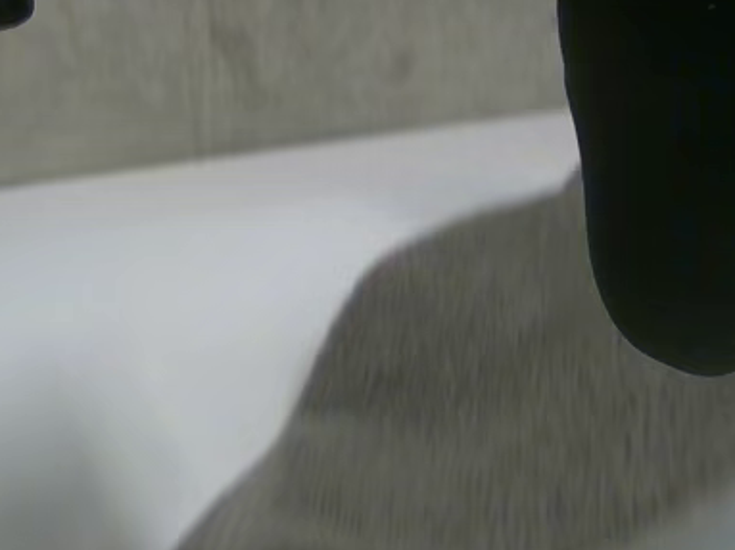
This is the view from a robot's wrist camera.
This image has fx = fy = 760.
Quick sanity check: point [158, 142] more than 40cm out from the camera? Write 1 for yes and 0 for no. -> 1
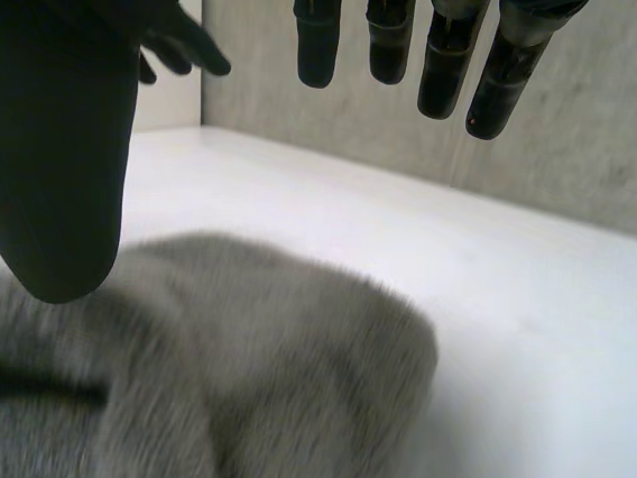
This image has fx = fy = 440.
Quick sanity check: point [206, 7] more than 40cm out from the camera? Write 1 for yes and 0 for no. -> 1
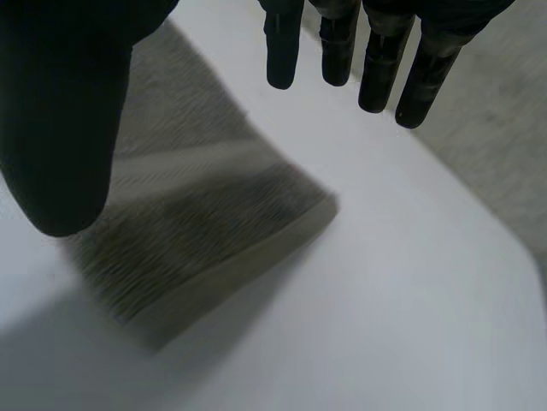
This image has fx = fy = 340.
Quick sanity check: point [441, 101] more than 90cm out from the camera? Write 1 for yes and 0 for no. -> 0
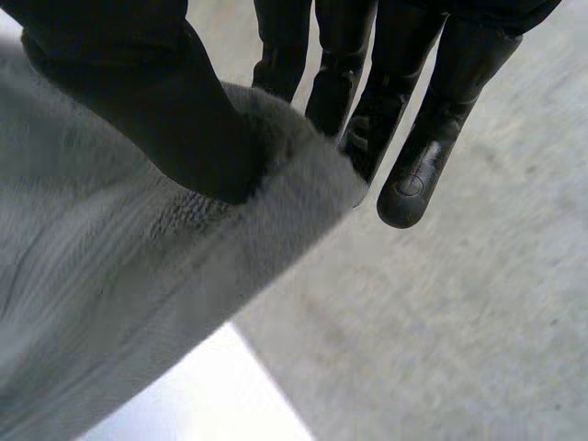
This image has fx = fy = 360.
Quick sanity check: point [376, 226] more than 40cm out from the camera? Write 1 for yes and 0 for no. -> 1
